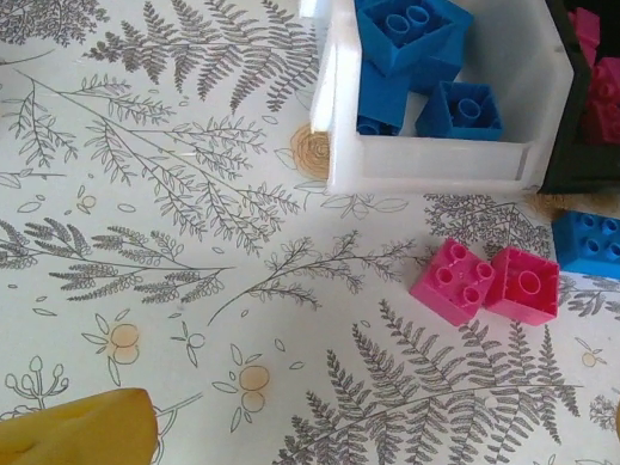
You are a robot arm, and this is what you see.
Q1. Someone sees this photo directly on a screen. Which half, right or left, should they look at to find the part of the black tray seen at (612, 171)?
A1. right

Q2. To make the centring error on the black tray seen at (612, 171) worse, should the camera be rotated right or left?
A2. left

